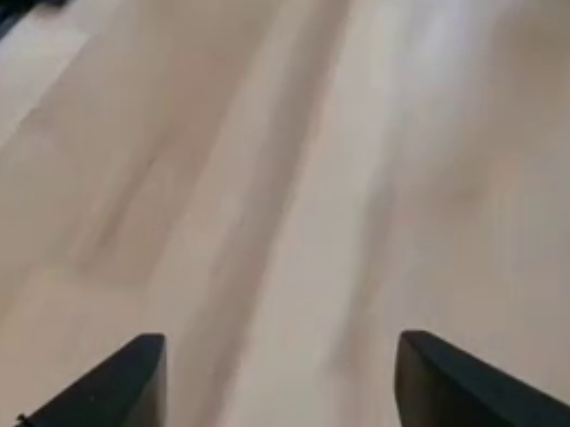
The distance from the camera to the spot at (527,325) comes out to 32.2 centimetres.
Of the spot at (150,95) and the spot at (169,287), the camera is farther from the spot at (150,95).
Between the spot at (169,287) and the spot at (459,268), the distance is 13.6 centimetres.
